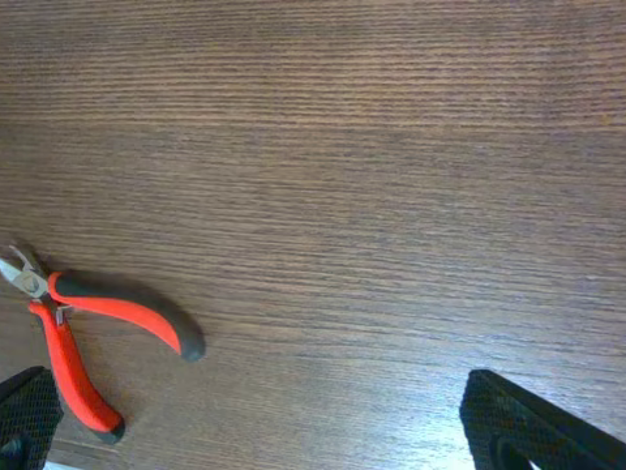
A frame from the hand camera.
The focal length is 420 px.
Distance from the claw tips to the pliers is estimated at 145 mm.
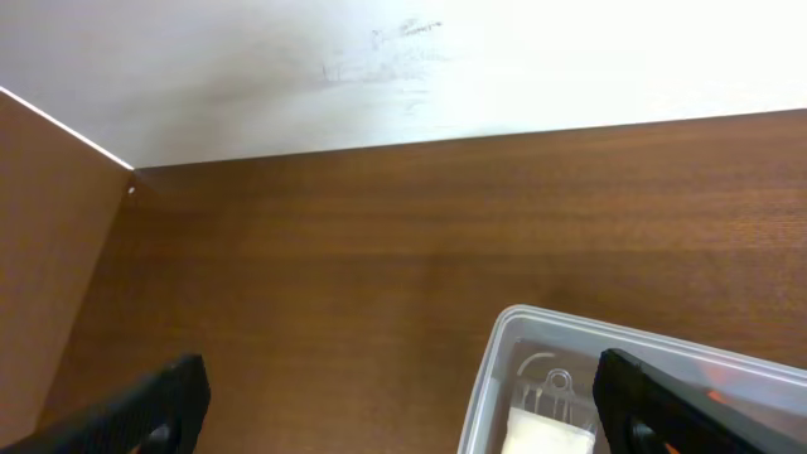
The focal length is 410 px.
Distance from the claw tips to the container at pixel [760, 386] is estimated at 389 mm.
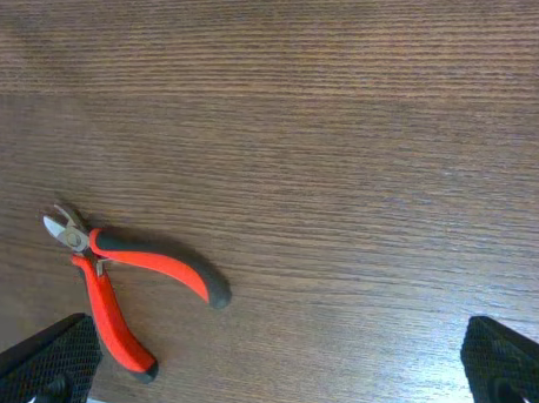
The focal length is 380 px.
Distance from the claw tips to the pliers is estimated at 145 mm.
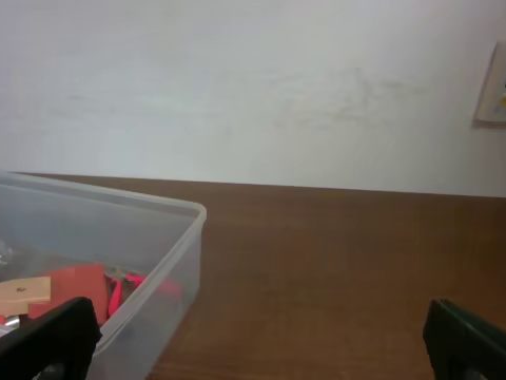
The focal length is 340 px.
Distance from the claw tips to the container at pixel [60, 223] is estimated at 381 mm.
